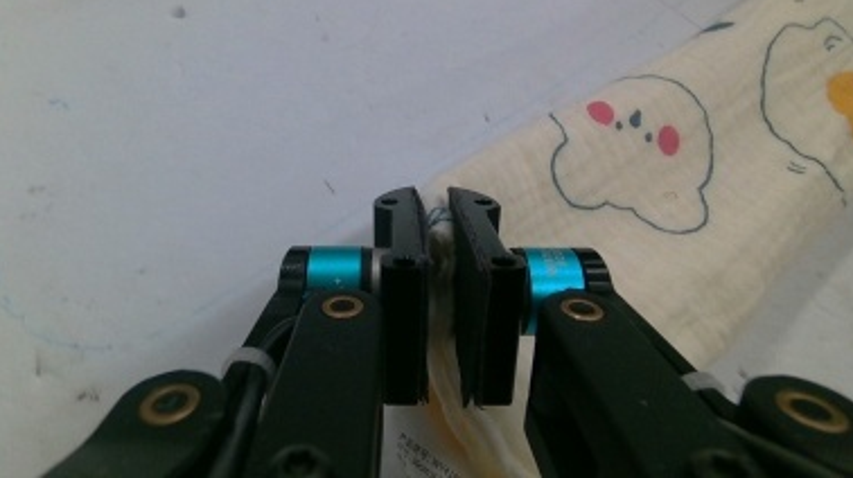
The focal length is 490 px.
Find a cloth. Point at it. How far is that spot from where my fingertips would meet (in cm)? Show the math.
Where the fingertips would meet: pixel (425, 239), depth ≈ 11.4 cm
Cloth: pixel (691, 172), depth ≈ 16.8 cm
Ahead = object depth − fingertip depth = 16.8 − 11.4 = 5.4 cm
Right of the fingertips ≈ 9.7 cm
Down from the fingertips ≈ -2.0 cm
Straight-line distance = √(ahead² + right² + down²) = √(5.4² + 9.7² + (-2.0)²) = 11.3 cm
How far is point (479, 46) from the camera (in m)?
0.203
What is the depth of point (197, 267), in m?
0.139
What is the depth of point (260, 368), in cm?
6.4
